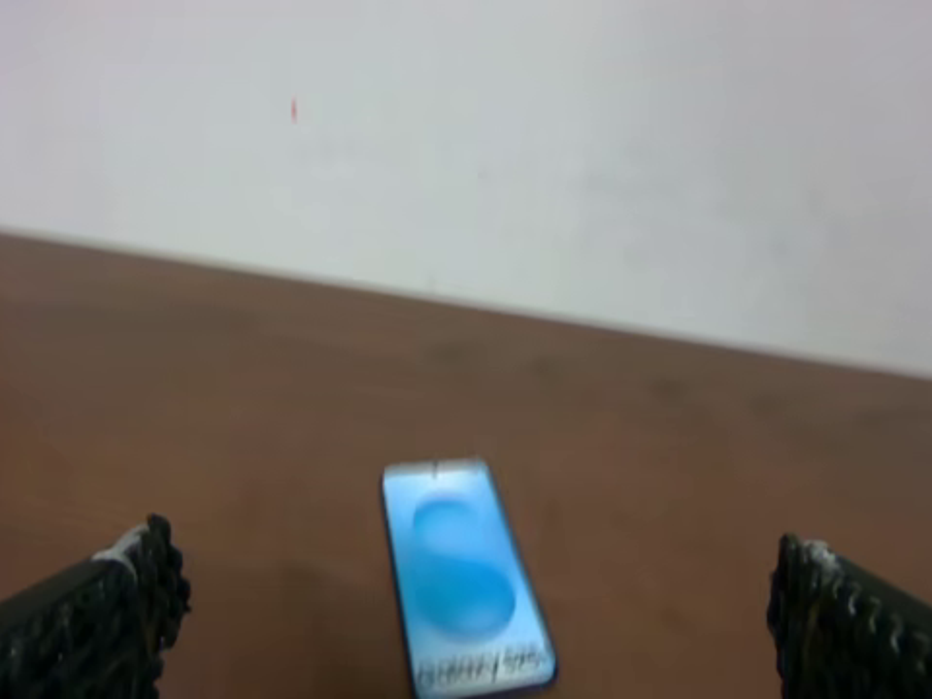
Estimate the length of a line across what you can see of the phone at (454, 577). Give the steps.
Real size ≈ 7.2 cm
Opposite edges: (399, 586), (521, 567)
Apparent size = √((521 - 399)² + (586 - 567)²) = 123 px
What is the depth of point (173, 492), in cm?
39.1
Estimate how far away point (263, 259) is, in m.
0.646
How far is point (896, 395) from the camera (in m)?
0.627
